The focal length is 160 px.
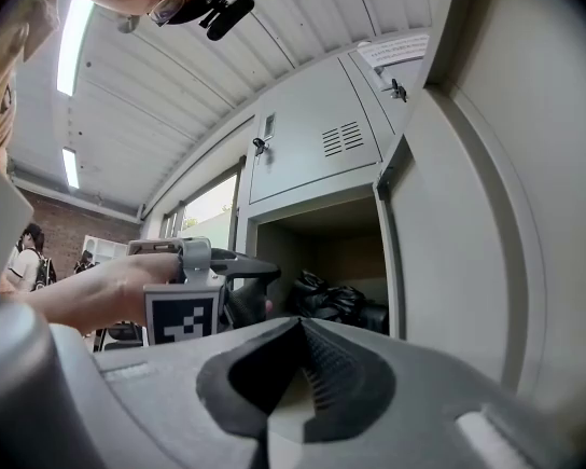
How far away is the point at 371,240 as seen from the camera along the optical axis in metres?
0.55

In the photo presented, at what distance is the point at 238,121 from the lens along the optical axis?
1400mm

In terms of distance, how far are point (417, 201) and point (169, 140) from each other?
2656 millimetres

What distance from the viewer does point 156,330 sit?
0.263 ft

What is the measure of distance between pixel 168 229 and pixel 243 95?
9.405 ft

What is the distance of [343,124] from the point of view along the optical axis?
0.26 metres

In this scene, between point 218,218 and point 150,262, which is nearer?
point 150,262

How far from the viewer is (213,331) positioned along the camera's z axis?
0.11 meters

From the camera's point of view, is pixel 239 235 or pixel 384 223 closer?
pixel 384 223

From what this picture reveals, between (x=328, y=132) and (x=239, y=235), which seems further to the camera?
(x=239, y=235)

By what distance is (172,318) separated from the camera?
0.288 ft

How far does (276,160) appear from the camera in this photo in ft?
1.07

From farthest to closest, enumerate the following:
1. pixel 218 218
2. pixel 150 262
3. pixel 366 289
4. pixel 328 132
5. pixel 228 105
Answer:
pixel 218 218
pixel 228 105
pixel 366 289
pixel 328 132
pixel 150 262

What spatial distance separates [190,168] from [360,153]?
96.72 inches

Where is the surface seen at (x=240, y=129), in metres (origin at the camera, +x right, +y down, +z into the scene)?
(-0.524, -1.050, 1.442)

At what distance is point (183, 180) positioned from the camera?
6.887 feet

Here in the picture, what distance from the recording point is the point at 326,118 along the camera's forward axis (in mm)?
280

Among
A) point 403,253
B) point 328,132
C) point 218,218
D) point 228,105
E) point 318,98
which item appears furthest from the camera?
point 218,218

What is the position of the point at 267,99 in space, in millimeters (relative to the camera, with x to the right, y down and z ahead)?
(-82, -430, 433)

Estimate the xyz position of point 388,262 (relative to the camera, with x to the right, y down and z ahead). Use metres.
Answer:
(0.112, 0.033, 0.174)

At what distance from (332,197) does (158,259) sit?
0.23 meters

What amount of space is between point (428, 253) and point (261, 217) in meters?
0.28
